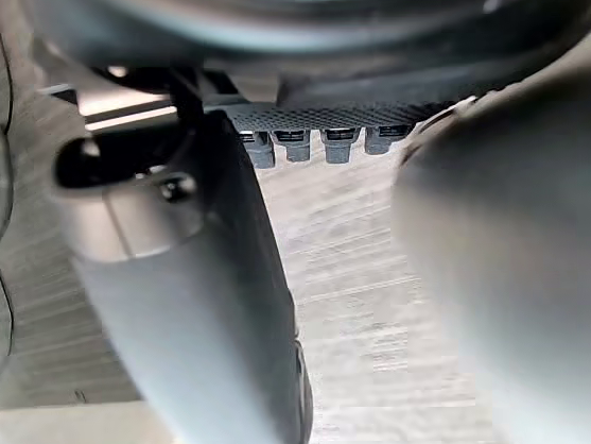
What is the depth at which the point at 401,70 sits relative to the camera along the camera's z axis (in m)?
0.057

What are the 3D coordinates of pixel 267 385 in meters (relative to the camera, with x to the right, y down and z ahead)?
(-0.007, 0.039, 0.076)

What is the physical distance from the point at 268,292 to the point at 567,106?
7.5cm

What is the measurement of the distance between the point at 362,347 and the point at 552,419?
2.536ft

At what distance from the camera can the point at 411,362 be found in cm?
74.2

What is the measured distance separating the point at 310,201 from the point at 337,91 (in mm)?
641

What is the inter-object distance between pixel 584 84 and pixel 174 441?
968 millimetres

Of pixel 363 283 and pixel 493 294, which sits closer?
pixel 493 294

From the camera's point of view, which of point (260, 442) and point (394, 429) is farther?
point (394, 429)

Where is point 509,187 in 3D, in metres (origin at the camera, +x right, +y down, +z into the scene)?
(0.049, -0.008, 0.071)

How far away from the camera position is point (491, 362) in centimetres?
7.4

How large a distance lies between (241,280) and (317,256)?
0.680 metres

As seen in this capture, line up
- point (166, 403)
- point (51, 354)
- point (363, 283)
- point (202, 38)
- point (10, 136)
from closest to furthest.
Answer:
1. point (202, 38)
2. point (166, 403)
3. point (363, 283)
4. point (10, 136)
5. point (51, 354)

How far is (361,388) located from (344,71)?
2.950 feet

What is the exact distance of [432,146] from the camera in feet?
0.482

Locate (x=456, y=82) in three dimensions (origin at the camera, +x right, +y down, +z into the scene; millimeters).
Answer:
(31, -26, 59)

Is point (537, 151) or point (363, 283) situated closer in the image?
point (537, 151)

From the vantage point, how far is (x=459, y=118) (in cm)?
11.9

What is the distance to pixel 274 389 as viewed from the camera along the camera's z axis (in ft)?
0.256

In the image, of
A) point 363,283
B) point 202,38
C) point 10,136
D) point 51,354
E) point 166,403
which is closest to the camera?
point 202,38

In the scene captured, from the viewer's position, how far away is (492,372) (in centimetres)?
7.4

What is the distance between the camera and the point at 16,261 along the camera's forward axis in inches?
41.38

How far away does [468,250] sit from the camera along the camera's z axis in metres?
0.082
